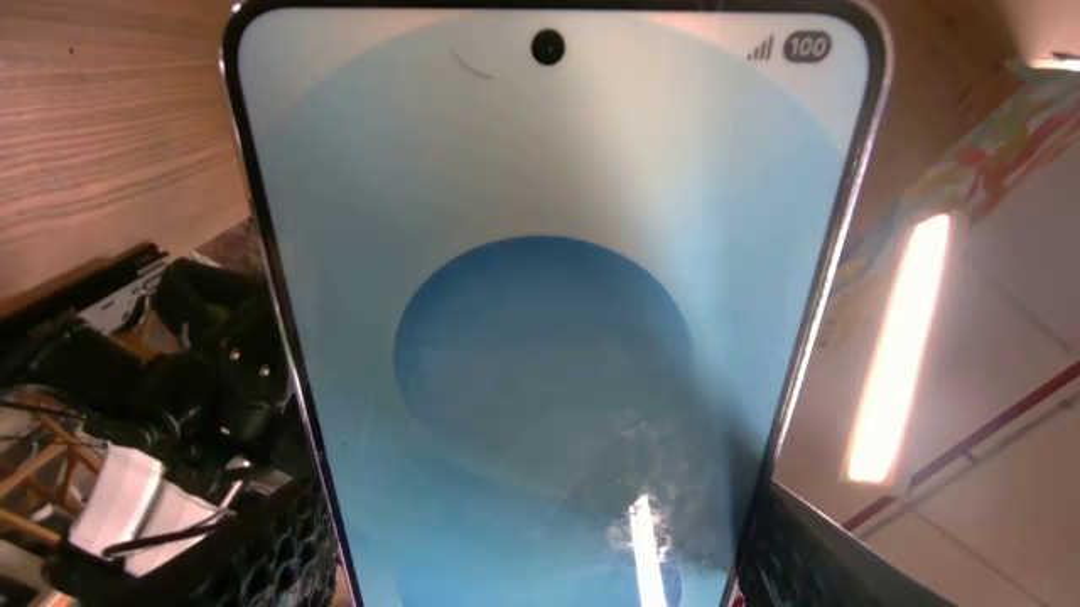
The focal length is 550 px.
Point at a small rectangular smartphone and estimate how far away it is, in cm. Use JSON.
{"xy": [552, 174], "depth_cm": 6.5}
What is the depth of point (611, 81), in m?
0.060
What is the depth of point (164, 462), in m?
0.453
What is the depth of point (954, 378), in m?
1.754
